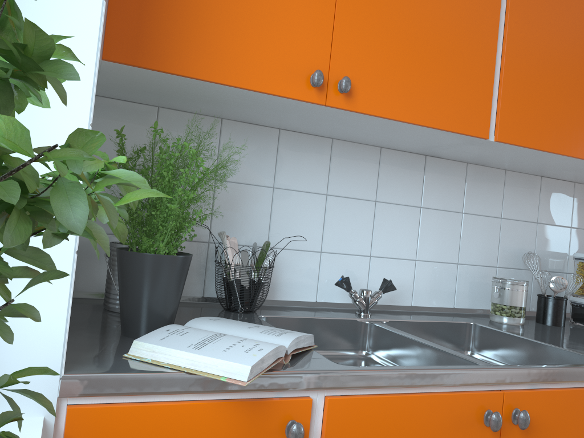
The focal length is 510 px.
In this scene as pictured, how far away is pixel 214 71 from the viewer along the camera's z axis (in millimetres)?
1124

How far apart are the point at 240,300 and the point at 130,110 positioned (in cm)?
61

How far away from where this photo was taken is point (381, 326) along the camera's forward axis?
1.44 m

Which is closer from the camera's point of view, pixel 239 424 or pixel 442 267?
pixel 239 424

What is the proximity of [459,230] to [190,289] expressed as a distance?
3.28ft

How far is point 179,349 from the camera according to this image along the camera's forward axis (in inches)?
32.8

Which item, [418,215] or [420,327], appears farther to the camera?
[418,215]

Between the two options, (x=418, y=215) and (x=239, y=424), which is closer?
(x=239, y=424)

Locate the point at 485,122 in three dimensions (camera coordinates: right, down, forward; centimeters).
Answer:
(59, -26, 142)

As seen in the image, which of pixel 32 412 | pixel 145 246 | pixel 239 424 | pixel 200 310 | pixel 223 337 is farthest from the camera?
pixel 200 310

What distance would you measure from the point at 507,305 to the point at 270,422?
3.72 ft

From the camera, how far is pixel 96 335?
970 mm

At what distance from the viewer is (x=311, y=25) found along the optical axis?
1.21 meters

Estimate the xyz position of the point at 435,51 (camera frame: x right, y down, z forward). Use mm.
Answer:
(423, -432, 1350)

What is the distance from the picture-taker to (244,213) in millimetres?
1532

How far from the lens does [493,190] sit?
6.23ft

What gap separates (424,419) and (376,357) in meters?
0.48

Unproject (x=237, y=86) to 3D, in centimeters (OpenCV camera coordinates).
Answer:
(-9, -29, 115)

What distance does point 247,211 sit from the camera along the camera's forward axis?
1.54 meters

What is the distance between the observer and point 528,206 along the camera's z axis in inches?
77.4

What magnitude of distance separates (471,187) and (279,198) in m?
0.77

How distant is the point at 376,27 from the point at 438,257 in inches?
34.7

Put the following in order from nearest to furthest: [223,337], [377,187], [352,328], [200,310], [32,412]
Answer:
[32,412], [223,337], [200,310], [352,328], [377,187]
